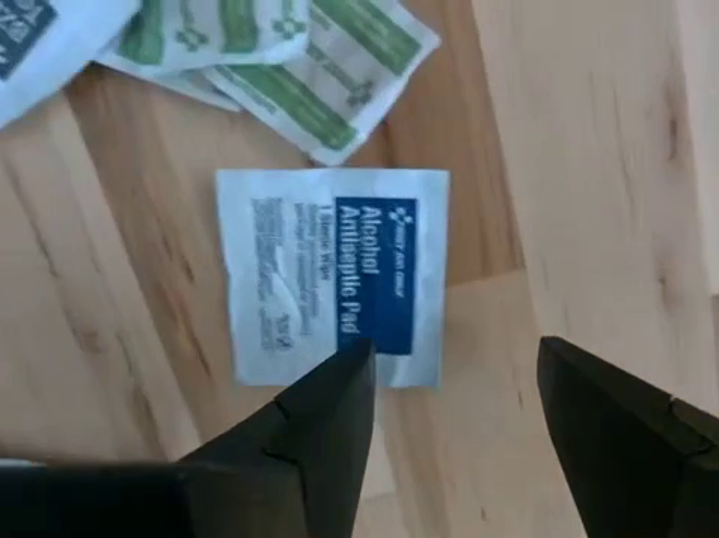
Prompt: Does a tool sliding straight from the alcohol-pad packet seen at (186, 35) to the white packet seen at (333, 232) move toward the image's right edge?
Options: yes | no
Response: yes

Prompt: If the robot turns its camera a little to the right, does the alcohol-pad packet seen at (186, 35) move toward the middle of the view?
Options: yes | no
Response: no

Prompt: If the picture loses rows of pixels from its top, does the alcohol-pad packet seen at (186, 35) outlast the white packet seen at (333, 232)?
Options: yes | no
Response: no

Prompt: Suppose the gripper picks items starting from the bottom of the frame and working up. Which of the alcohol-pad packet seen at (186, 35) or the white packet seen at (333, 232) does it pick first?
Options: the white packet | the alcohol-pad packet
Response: the white packet

